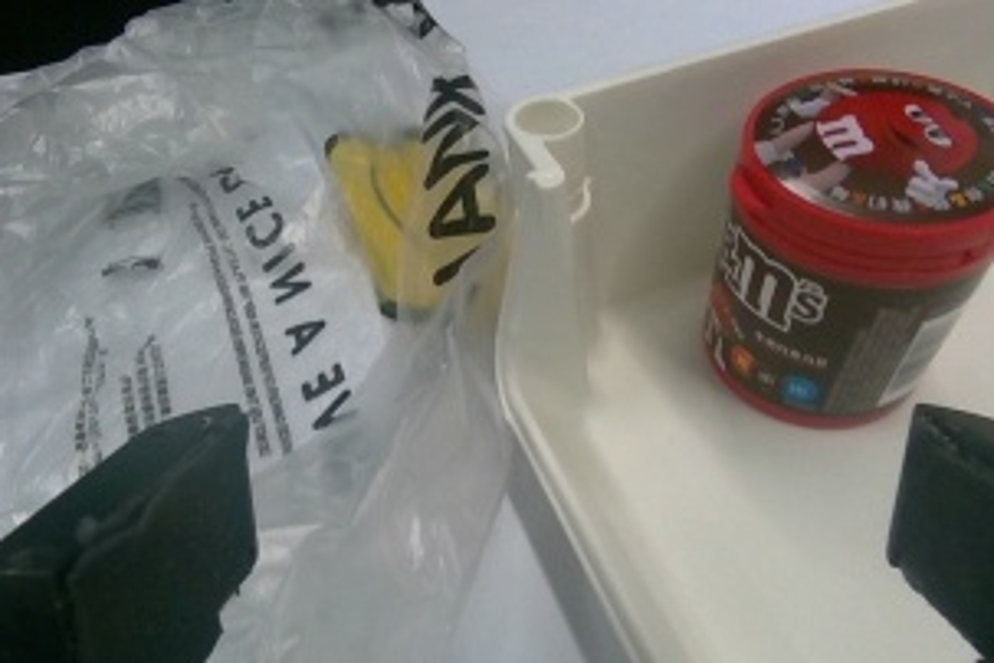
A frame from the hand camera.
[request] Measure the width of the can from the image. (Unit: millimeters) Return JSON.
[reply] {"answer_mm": 60}
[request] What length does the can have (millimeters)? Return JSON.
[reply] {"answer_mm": 92}
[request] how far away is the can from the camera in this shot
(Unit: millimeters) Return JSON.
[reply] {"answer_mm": 156}
